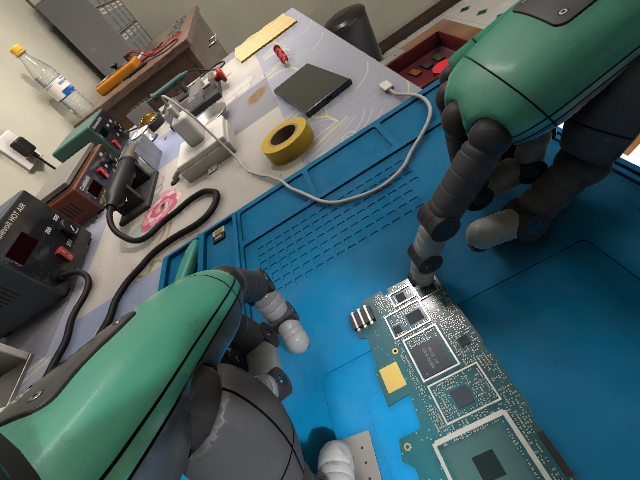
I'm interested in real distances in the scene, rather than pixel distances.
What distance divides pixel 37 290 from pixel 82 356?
1.549 ft

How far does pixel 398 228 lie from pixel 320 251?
6.3cm

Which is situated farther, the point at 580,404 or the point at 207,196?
the point at 207,196

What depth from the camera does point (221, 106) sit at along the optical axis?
61.6cm

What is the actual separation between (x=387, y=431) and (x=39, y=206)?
1.880 ft

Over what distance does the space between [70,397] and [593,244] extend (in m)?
0.216

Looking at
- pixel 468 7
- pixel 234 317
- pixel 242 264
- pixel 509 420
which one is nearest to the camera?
pixel 234 317

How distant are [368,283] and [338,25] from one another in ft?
6.040

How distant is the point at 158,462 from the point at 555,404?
0.492 ft

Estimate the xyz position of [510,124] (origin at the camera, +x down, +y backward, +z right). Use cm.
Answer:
(-4.5, -13.0, 7.5)

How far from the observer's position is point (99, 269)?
1.515 ft

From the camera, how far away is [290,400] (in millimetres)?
197

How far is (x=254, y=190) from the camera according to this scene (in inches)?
14.94

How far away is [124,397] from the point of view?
2.79 inches

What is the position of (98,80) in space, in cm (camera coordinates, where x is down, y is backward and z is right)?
(-64.6, -133.8, -89.7)

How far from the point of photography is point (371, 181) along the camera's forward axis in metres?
0.284

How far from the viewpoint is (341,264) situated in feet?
0.794

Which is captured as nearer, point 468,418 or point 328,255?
point 468,418

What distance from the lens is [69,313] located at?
0.424 metres

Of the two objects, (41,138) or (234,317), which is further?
(41,138)

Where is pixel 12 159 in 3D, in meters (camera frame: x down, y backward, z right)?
(-0.189, -0.777, -0.722)

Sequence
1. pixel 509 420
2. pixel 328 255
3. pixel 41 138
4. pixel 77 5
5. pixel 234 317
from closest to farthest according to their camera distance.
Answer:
pixel 234 317
pixel 509 420
pixel 328 255
pixel 41 138
pixel 77 5

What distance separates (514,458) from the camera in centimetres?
13.2
